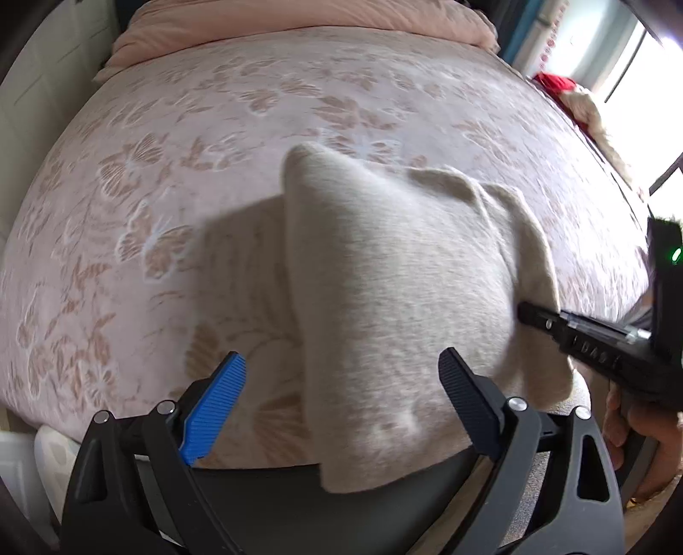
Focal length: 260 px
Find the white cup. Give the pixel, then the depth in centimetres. no white cup visible
